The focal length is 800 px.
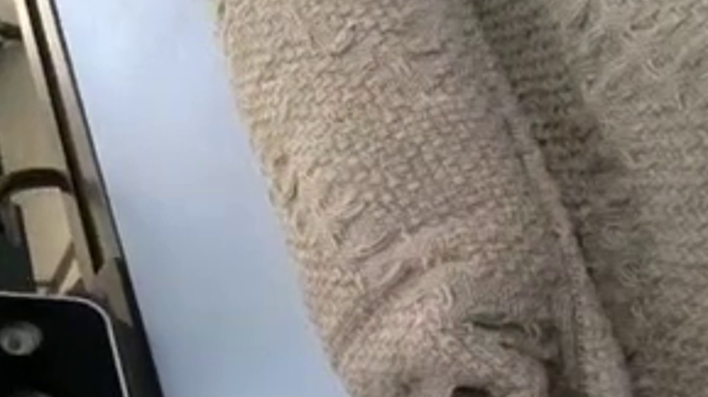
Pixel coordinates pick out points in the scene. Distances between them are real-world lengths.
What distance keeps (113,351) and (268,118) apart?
0.309ft

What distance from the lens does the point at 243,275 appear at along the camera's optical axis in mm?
189

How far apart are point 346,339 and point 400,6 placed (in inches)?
2.16

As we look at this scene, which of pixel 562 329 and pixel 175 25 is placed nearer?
pixel 562 329

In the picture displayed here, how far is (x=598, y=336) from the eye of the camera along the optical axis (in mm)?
109

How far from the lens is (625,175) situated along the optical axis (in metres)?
0.126

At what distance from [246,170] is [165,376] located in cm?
5.6

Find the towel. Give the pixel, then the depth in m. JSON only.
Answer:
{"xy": [692, 138], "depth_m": 0.119}

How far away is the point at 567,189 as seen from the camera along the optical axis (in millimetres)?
133

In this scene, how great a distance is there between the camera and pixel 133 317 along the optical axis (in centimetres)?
21.5

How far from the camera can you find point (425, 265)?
0.112m

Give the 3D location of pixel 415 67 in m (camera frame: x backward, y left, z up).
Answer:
(-0.127, -0.010, 0.020)

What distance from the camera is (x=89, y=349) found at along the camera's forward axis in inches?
7.85

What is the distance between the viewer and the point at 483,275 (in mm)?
108

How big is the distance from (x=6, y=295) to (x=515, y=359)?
14.2 cm

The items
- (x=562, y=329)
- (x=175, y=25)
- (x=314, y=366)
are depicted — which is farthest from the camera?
(x=175, y=25)

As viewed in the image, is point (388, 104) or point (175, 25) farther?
point (175, 25)

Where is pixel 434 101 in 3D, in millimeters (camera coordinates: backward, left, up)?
(-124, -13, 15)
